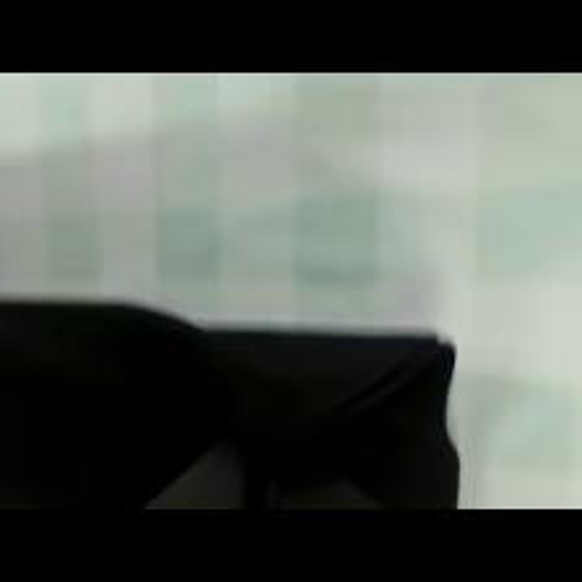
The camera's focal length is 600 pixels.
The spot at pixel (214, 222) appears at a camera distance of 30.3 centimeters.
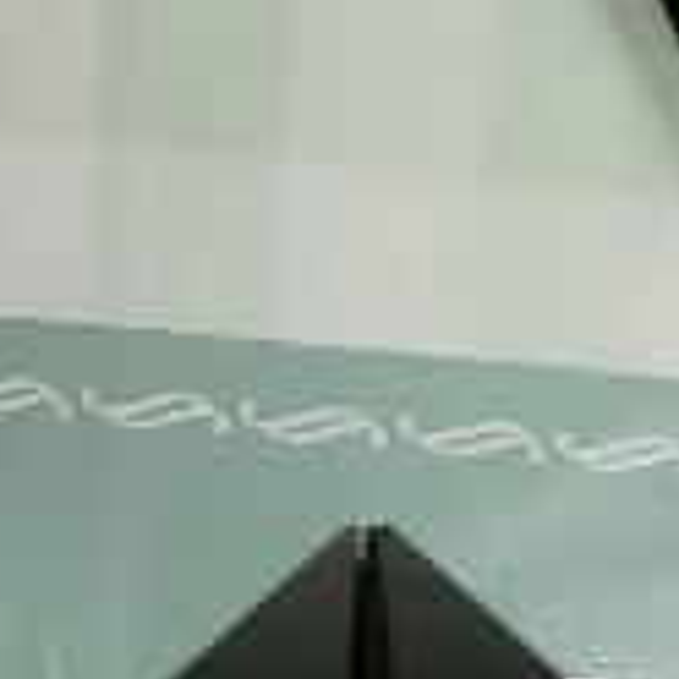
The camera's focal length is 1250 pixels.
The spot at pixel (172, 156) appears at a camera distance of 28.4 centimeters.
